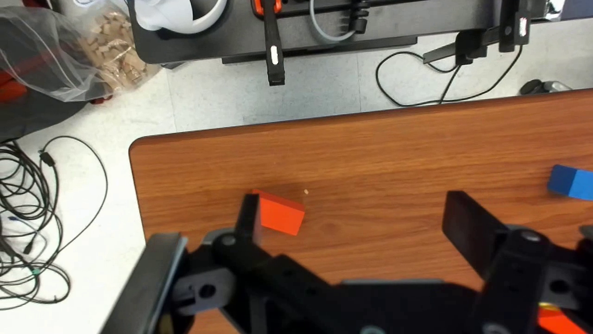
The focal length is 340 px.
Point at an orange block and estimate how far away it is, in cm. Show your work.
Location: (280, 211)
Endpoints: (269, 227), (280, 197)
Apparent size = sqrt((280 - 269)**2 + (227 - 197)**2) = 32 px
Physical size ~ 3.4 cm
Depth = focal length * physical size / apparent size = 340 * 3.4 / 32 = 36.1 cm
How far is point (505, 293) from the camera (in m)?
0.08
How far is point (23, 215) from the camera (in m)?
1.17
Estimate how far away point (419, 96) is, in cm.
108.5
